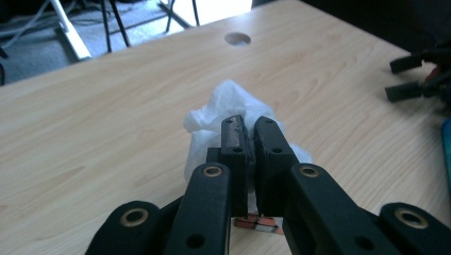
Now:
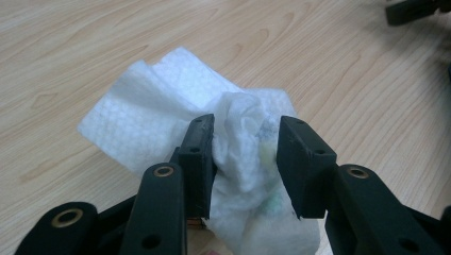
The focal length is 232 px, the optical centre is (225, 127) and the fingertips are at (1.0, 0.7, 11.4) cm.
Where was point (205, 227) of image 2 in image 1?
[256, 226]
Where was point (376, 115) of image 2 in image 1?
[379, 161]
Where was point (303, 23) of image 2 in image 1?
[325, 88]
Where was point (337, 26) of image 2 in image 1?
[351, 91]
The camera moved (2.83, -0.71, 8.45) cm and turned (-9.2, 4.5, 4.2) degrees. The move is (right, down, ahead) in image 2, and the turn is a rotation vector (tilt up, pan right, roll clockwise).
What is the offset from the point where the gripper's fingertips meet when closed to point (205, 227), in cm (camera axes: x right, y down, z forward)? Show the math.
Match in image 1: (256, 226)
Lens distortion: small
Corrected for the turn = (256, 226) rotated by (9.2, -4.5, -4.2) degrees = (242, 182)
Parallax in y = 182 - 227 = -45 px
Pixels from centre = 182 - 127 = 55 px
Depth = (focal length * move down - pixels from centre * move ahead) / parallax = (232 * (-0.71) - 55 * 8.45) / (-45) = (-164.72 - 464.75) / (-45) = -629.47 / (-45) = 14.0 cm
Right of the camera = (x - centre x) * depth / focal length = (205 - 225) * 14.0 / 232 = -1.2 cm
Down from the camera = (y - centre y) * depth / focal length = (227 - 127) * 14.0 / 232 = 6.0 cm
From the fingertips = (right, down, depth) - fingertips = (-1.2, 6.0, 14.0) - (1.0, 0.7, 11.4) = (-2.2, 5.3, 2.6) cm
Between the fingers? no
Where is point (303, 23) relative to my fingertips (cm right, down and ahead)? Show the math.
Match in image 1: (325, 88)
Lens distortion: small
Corrected for the turn = (325, 88) rotated by (9.2, -4.5, -4.2) degrees = (303, 43)
Parallax in y = 43 - 23 = 20 px
Pixels from centre = 43 - 127 = -84 px
Depth = (focal length * move down - pixels from centre * move ahead) / parallax = (232 * (-0.71) - (-84) * 8.45) / 20 = (-164.72 - (-709.8)) / 20 = 545.08 / 20 = 27.3 cm
Right of the camera = (x - centre x) * depth / focal length = (303 - 225) * 27.3 / 232 = 9.2 cm
Down from the camera = (y - centre y) * depth / focal length = (23 - 127) * 27.3 / 232 = -12.2 cm
From the fingertips = (right, down, depth) - fingertips = (9.2, -12.2, 27.3) - (1.0, 0.7, 11.4) = (8.2, -12.9, 15.9) cm
Between the fingers? no
